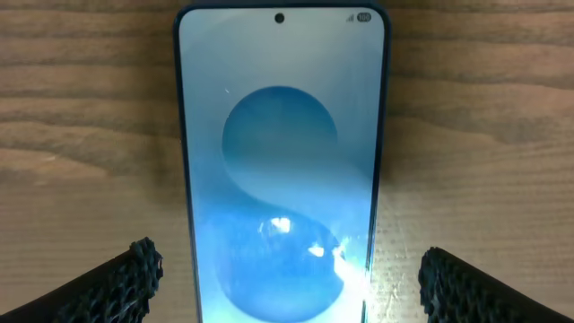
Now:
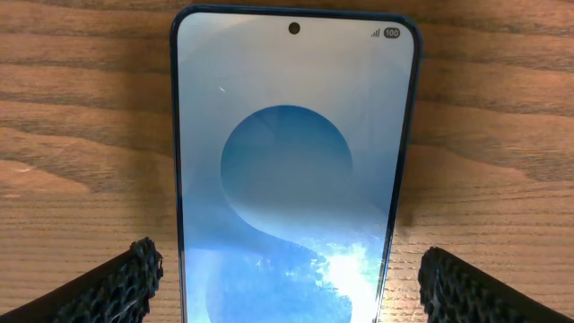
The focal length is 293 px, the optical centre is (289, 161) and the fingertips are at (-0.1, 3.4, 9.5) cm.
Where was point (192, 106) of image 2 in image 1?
[195, 92]
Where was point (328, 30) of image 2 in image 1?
[309, 18]
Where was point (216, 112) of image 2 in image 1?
[216, 96]
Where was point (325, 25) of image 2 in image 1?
[306, 14]
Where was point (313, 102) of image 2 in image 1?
[300, 83]
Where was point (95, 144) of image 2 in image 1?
[111, 132]
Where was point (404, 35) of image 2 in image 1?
[374, 18]
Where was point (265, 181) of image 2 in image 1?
[262, 155]
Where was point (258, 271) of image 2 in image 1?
[261, 239]
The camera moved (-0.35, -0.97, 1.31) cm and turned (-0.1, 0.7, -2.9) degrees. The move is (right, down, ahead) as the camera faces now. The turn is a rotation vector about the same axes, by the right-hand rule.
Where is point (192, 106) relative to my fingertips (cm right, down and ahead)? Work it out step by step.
In image 1: (195, 92)
Lens distortion: small
Corrected for the turn = (195, 92) rotated by (0.1, -0.7, 2.9) degrees = (195, 86)
Parallax in y = 86 - 106 = -20 px
Pixels from centre = 86 - 161 = -75 px
Depth = (focal length × move down - pixels from centre × move ahead) / parallax = (293 × (-0.97) - (-75) × 1.31) / (-20) = (-284.21 - (-98.25)) / (-20) = -185.96 / (-20) = 9.3 cm
Right of the camera = (x - centre x) × depth / focal length = (192 - 289) × 9.3 / 293 = -3.1 cm
Down from the camera = (y - centre y) × depth / focal length = (106 - 161) × 9.3 / 293 = -1.7 cm
Offset = (right, down, depth) - fingertips = (-3.1, -1.7, 9.3) - (-0.1, 3.4, 9.5) = (-3.0, -5.1, -0.2) cm
Would closing now pinch that exact spot? no
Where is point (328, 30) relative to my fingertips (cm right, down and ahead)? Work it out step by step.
In image 1: (309, 18)
Lens distortion: small
Corrected for the turn = (309, 18) rotated by (0.1, -0.7, 2.9) degrees = (313, 19)
Parallax in x = 313 - 328 = -15 px
Pixels from centre = 313 - 289 = 24 px
Depth = (focal length × move right - pixels from centre × move ahead) / parallax = (293 × (-0.35) - 24 × 1.31) / (-15) = (-102.55 - 31.44) / (-15) = -133.99 / (-15) = 8.9 cm
Right of the camera = (x - centre x) × depth / focal length = (328 - 289) × 8.9 / 293 = 1.2 cm
Down from the camera = (y - centre y) × depth / focal length = (30 - 161) × 8.9 / 293 = -4.0 cm
Offset = (right, down, depth) - fingertips = (1.2, -4.0, 8.9) - (-0.1, 3.4, 9.5) = (1.3, -7.4, -0.6) cm
Would closing now pinch that exact spot? no
